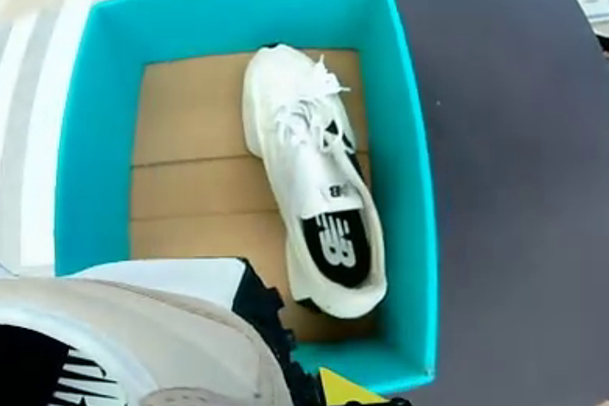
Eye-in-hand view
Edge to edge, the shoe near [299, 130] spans 75mm.
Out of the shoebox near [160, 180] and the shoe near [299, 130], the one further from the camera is the shoebox.
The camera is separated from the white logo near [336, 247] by 316mm.
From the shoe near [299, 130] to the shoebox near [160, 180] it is 178mm.
